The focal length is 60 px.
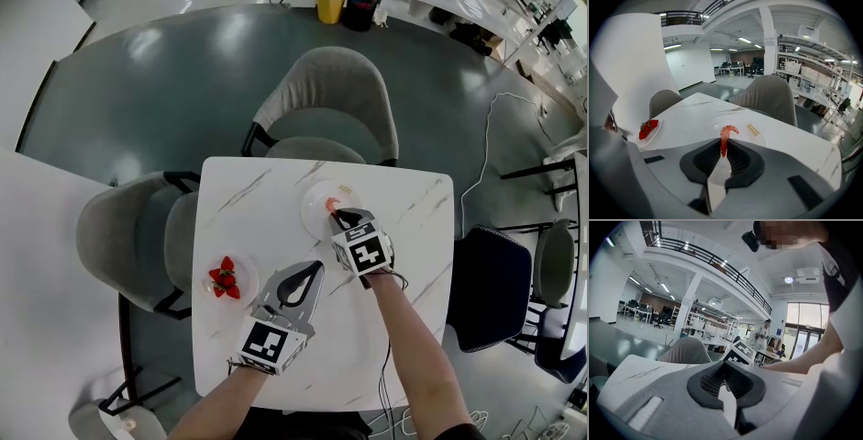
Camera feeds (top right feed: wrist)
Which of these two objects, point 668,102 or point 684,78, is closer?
point 668,102

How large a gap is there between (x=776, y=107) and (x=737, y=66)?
5.435 m

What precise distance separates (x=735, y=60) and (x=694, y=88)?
15.589 ft

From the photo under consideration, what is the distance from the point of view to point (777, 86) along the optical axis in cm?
31.2

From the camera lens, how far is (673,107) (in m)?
0.287

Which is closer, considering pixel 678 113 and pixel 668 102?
pixel 678 113

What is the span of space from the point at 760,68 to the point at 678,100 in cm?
639.2

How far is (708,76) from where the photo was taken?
156.20 inches

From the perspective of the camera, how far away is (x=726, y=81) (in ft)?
13.012

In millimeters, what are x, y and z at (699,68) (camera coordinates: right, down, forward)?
(-1524, -2405, 3369)

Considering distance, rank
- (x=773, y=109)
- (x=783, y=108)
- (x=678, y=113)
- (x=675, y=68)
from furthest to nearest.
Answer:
(x=675, y=68) > (x=773, y=109) > (x=783, y=108) > (x=678, y=113)

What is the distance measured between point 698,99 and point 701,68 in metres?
4.127

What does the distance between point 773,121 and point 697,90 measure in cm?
312.4

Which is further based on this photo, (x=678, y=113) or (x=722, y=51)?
(x=722, y=51)

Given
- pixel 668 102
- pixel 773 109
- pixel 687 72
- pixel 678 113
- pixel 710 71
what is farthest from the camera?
pixel 710 71

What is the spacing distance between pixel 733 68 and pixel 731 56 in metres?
1.592

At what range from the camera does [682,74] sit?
9.376ft

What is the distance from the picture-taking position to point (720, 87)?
280.4 centimetres

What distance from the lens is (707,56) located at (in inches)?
130.56

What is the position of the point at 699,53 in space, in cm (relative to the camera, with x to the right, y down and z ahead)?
(-151.6, -318.3, 290.7)

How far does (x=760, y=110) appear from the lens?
474mm

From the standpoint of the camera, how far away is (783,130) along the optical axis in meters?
0.125

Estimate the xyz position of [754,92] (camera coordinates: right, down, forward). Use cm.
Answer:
(22.2, -11.8, 45.5)
